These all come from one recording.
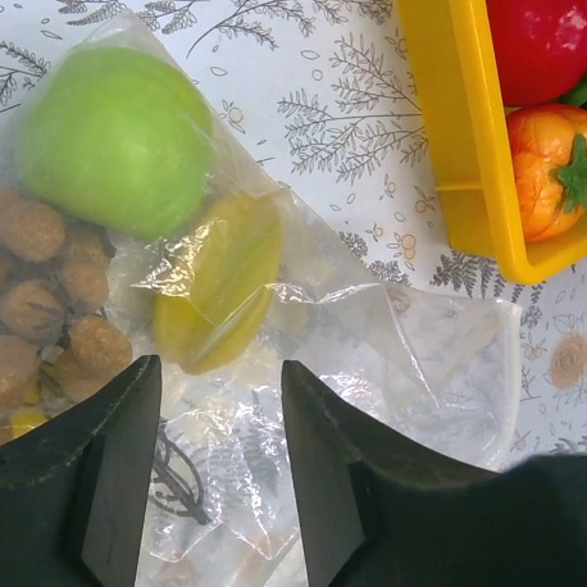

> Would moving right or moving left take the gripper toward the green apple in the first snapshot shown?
left
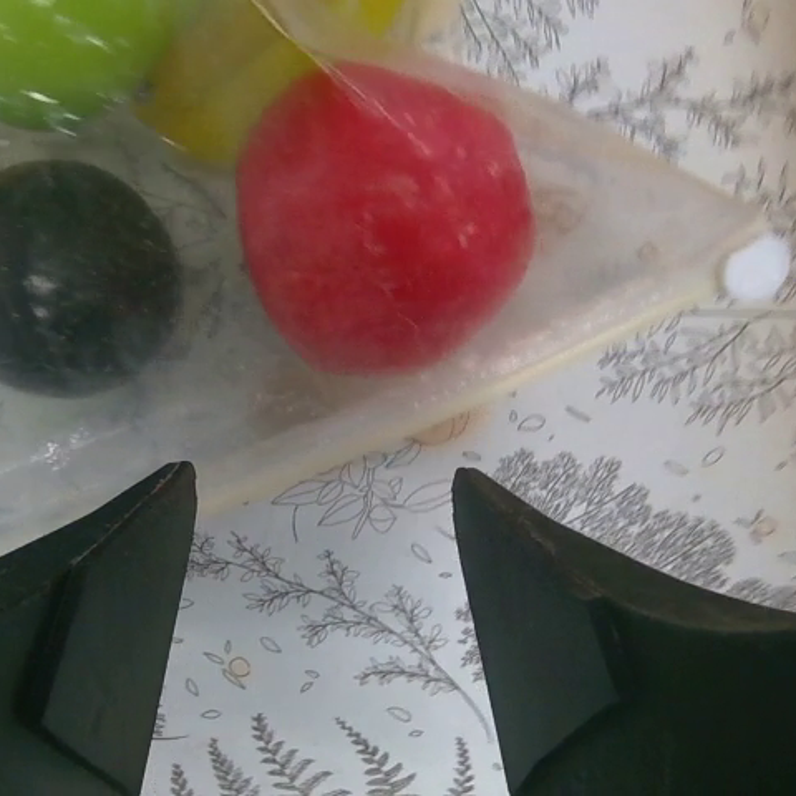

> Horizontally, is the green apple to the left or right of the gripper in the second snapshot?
left
